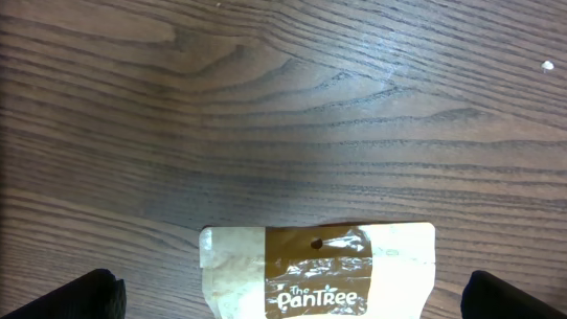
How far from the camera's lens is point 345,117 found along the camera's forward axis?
206 millimetres

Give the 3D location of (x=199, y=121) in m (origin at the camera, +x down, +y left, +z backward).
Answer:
(-0.023, 0.051, -0.205)

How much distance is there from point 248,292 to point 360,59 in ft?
0.524

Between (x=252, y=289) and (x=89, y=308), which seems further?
(x=252, y=289)

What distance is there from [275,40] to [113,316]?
157 mm

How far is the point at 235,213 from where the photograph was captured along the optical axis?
0.221m

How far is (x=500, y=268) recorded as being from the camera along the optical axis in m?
0.236

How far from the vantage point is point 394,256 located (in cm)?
22.2

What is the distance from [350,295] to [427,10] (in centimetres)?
18.0

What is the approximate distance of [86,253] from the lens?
0.227 m

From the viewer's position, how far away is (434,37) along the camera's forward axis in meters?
0.195

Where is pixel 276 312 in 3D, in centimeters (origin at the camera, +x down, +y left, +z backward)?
(10.1, 0.5, -22.2)

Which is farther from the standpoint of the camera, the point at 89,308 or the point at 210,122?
the point at 210,122

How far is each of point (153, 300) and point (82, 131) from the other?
12.6 centimetres

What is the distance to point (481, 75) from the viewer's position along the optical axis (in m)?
0.201

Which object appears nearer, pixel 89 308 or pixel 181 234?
pixel 89 308

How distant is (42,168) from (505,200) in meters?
0.299

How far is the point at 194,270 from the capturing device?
0.232 meters

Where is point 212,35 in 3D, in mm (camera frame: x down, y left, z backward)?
(-70, 40, -193)

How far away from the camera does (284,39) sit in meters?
0.194

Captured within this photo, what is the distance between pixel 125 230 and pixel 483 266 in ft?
0.813
